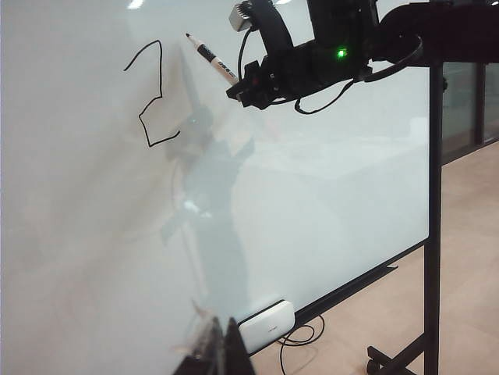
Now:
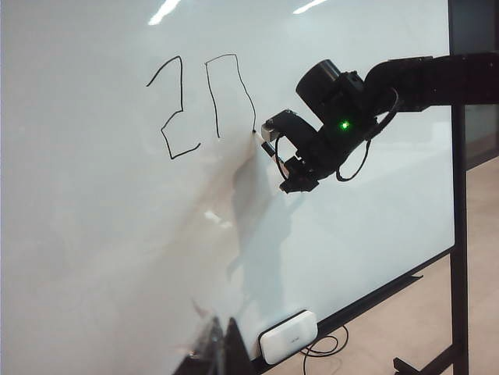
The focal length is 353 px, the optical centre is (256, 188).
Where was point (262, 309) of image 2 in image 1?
[240, 299]
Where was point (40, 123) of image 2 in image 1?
[11, 105]
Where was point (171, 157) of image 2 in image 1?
[150, 145]
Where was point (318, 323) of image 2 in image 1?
[296, 313]
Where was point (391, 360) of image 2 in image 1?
[365, 348]
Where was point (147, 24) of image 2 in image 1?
[127, 8]
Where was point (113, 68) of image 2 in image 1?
[89, 50]
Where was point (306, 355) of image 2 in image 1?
[282, 344]
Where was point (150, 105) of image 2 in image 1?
[128, 90]
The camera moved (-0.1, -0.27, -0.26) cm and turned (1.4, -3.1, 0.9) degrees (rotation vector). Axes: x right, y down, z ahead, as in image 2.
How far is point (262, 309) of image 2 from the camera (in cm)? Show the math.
Same point in image 1: (240, 299)
Lens distortion: small
Corrected for the turn = (240, 299) rotated by (-1.4, 3.1, -0.9) degrees = (261, 309)
Shift in x = 261 - 262 = -1 px, too small to triangulate
Estimated depth ≈ 68.5 cm
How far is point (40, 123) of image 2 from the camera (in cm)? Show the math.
Same point in image 1: (11, 105)
Lens distortion: small
Corrected for the turn = (11, 105) rotated by (-1.4, 3.1, -0.9) degrees = (38, 120)
Shift in y = 120 - 123 = -3 px, too small to triangulate
Estimated depth ≈ 46.0 cm
